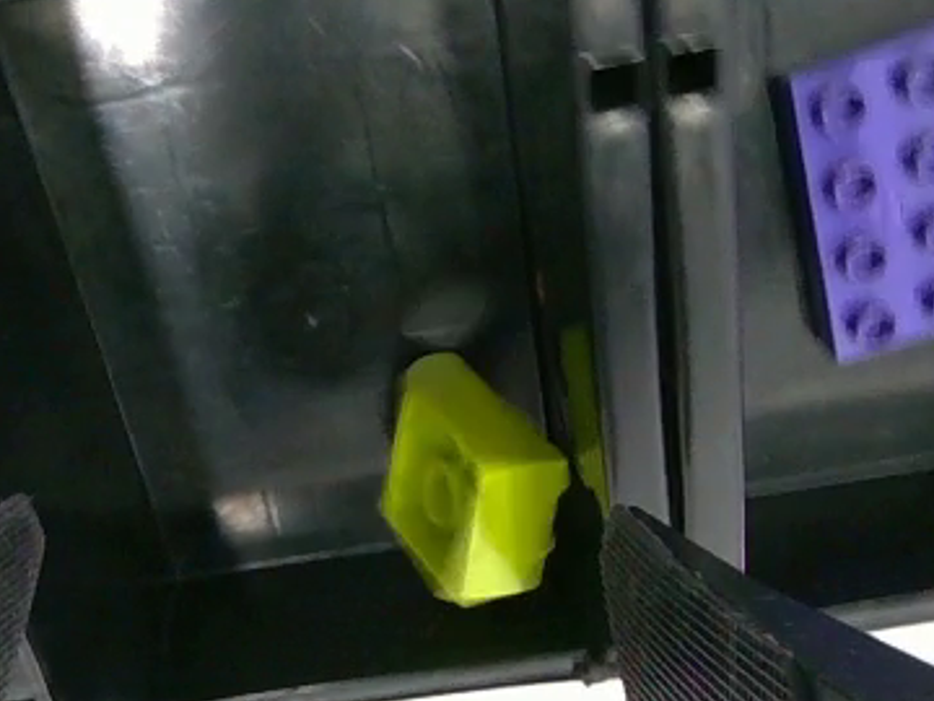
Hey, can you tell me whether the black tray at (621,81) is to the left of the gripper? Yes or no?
No
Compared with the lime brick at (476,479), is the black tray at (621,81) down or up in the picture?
Up
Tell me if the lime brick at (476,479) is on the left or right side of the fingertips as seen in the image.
Right
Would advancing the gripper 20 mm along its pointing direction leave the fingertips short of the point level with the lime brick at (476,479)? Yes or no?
Yes
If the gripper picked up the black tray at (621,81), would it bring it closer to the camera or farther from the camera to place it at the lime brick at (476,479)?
Farther
